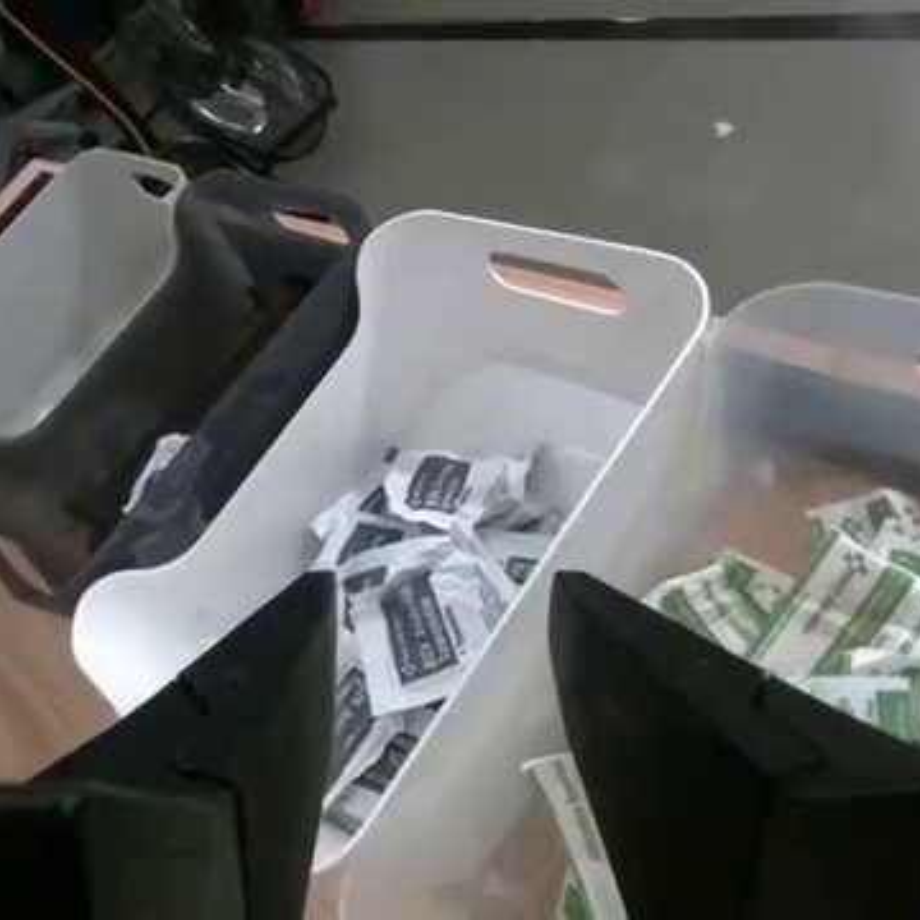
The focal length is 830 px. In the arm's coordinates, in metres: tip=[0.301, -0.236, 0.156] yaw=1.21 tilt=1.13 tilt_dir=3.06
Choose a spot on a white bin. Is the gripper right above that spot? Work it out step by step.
White bin: at (438, 384)
Going straight down, the gripper lands at: (710, 859)
Gap right in the picture ~ -0.061 m
Gap up in the picture ~ 0.187 m
Picture right, in the arm's axes = (cos(yaw), sin(yaw)) = (cos(1.21), sin(1.21)) = (0.353, 0.936)
Picture up, in the arm's axes = (-sin(yaw), cos(yaw)) = (-0.936, 0.353)
Move = gap right * picture right + gap up * picture up = -0.061 * (0.353, 0.936) + 0.187 * (-0.936, 0.353) = (-0.197, 0.009) m
New position = tip + move = (0.301, -0.236) + (-0.197, 0.009) = (0.104, -0.227) m
Length of the move = sqrt((-0.197)**2 + 0.009**2) = 0.197 m
Lined up (within 0.02 m)? 0.197 >= 0.02, so no
